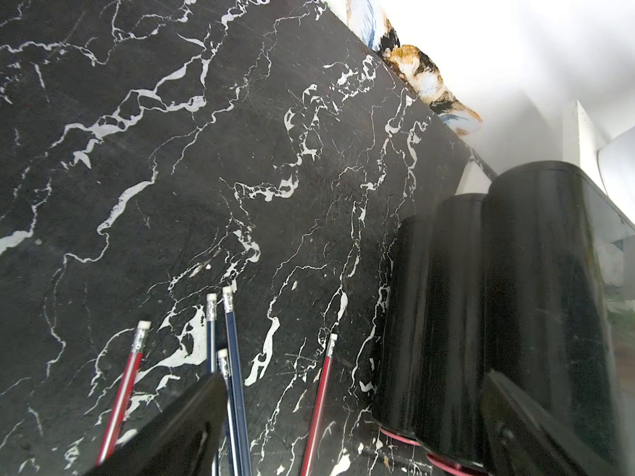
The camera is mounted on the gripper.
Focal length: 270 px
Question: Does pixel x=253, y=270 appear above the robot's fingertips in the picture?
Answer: yes

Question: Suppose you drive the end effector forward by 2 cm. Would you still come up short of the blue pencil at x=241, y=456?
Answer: yes

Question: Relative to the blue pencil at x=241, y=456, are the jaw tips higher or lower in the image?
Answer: higher

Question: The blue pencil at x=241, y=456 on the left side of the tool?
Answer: yes

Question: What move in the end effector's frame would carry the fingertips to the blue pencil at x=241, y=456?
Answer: 8.3 cm to the left / 13.7 cm down / 4.5 cm forward

